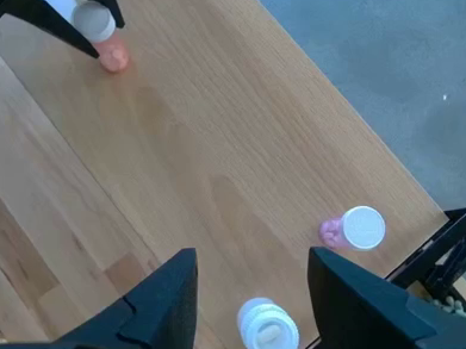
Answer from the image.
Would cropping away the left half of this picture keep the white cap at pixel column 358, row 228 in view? Yes.
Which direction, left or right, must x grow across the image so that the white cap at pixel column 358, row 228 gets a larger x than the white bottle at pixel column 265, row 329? Right.
